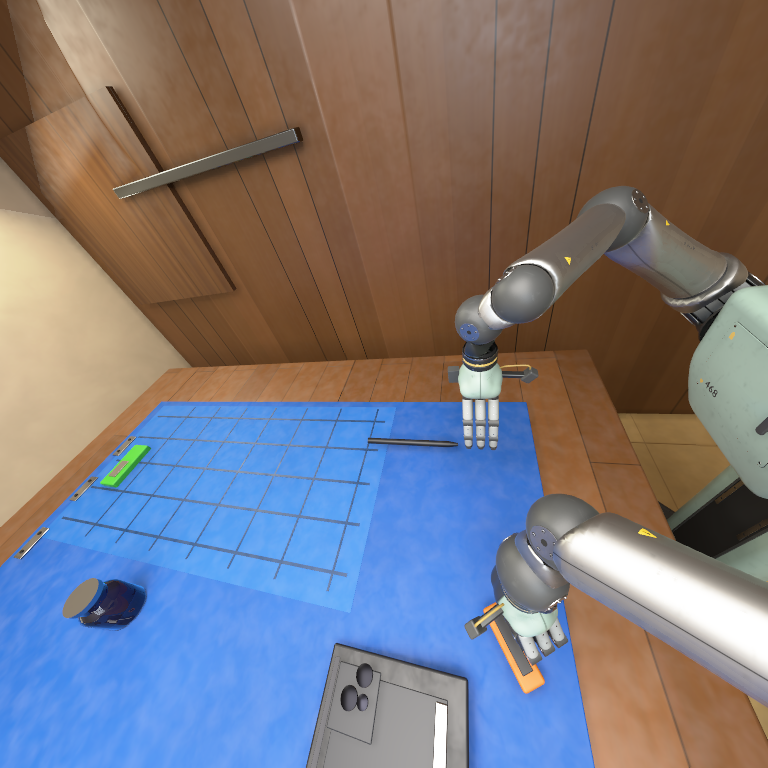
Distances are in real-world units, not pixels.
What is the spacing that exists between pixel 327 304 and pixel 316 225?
15.40 inches

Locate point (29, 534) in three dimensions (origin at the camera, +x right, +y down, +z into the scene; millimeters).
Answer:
(-1310, 556, 1046)

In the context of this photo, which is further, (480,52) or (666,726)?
(480,52)

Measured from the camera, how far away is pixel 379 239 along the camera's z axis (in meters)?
1.238

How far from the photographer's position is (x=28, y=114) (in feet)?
3.825

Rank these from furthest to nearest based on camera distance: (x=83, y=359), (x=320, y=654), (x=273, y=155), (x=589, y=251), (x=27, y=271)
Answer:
(x=83, y=359), (x=27, y=271), (x=273, y=155), (x=320, y=654), (x=589, y=251)

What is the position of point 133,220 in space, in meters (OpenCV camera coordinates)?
(-1.219, -0.795, 1.378)

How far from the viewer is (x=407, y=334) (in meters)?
1.568

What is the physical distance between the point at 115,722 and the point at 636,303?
206.6 cm

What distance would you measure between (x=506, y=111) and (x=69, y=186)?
190.1 centimetres

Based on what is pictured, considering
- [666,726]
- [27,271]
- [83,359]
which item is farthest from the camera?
[83,359]

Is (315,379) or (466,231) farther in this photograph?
(315,379)

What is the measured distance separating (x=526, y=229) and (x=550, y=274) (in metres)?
0.939

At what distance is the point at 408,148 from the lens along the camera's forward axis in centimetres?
99.9

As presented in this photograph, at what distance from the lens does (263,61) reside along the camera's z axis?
36.10 inches

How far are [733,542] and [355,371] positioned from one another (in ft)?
4.147

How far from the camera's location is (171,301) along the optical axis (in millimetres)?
1748

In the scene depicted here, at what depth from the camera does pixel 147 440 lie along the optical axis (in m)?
1.267

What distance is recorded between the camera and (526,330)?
4.614 feet

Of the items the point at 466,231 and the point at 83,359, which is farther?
the point at 83,359

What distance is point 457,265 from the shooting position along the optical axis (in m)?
1.250

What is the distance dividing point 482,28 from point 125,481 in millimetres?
1911

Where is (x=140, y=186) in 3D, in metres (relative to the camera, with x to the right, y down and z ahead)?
(-1.061, -0.860, 1.233)
